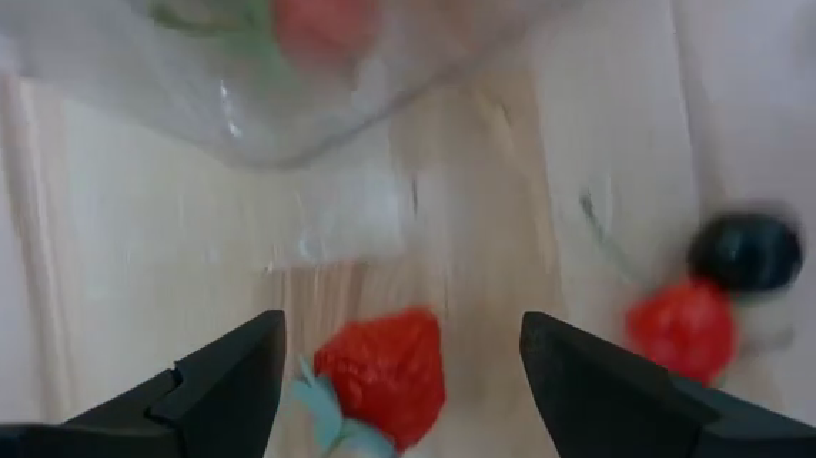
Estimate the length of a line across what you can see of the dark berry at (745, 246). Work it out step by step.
Real span ≈ 2.0 cm
Edges: (745, 213), (745, 293)
Span in the image = 293 - 213 = 80 px
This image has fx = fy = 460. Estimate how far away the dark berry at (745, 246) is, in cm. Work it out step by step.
Depth = focal length * real span / span in the image = 460 * 2.0 / 80 = 11.5 cm
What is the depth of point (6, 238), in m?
0.123
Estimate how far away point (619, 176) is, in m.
0.132
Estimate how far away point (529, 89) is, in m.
0.131
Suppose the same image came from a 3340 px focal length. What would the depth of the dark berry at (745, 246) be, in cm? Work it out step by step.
Depth = focal length * real span / span in the image = 3340 * 2.0 / 80 = 83.5 cm
